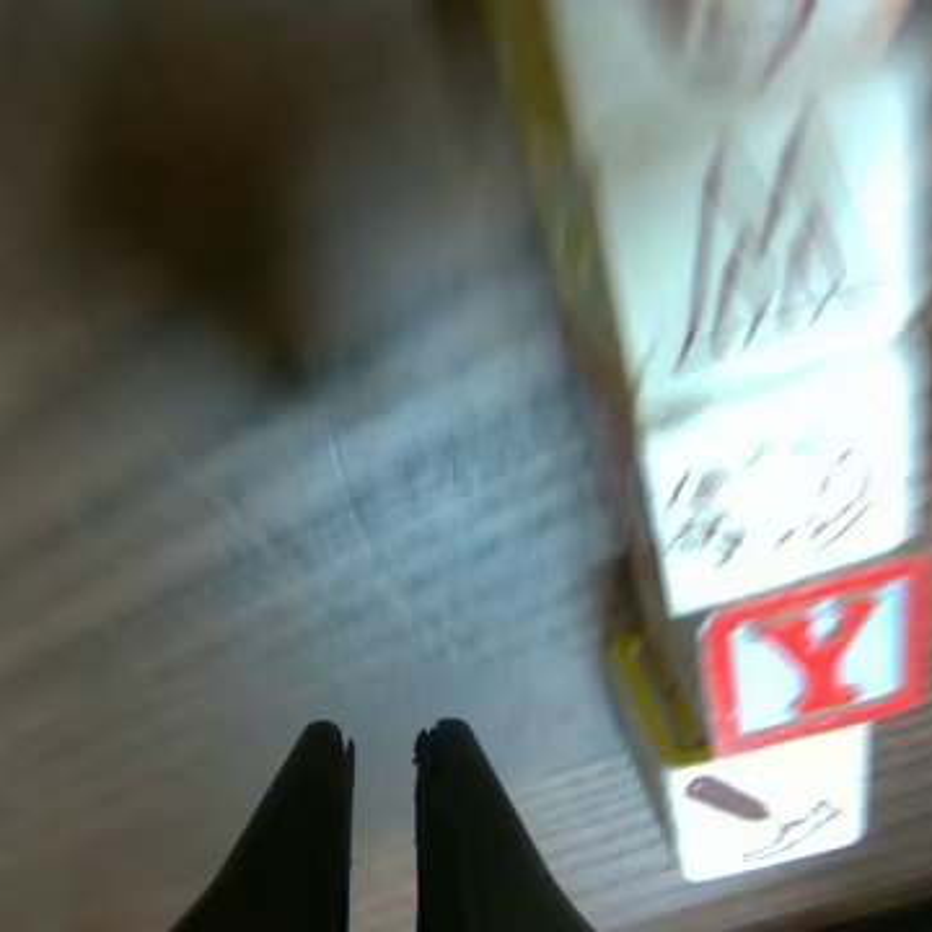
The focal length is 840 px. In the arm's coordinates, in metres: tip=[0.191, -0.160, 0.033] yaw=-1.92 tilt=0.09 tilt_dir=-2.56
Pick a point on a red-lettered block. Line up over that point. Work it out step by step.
Red-lettered block: pixel (816, 651)
Where the gripper would land: (349, 547)
Error right in the picture ≈ 0.060 m
Error up in the picture ≈ 0.002 m
Picture right, in the arm's axes = (cos(yaw), sin(yaw)) = (cos(-1.92), sin(-1.92)) = (-0.342, -0.940)
Picture up, in the arm's axes = (-sin(yaw), cos(yaw)) = (0.940, -0.342)
Move = error right * picture right + error up * picture up = 0.060 * (-0.342, -0.940) + 0.002 * (0.940, -0.342) = (-0.019, -0.057) m
Goal = tip + move = (0.191, -0.160) + (-0.019, -0.057) = (0.172, -0.217) m
Distance to move = sqrt((-0.019)^2 + (-0.057)^2) = 0.060 m
Lined up already (within 0.02 m)? 0.060 >= 0.02, so no
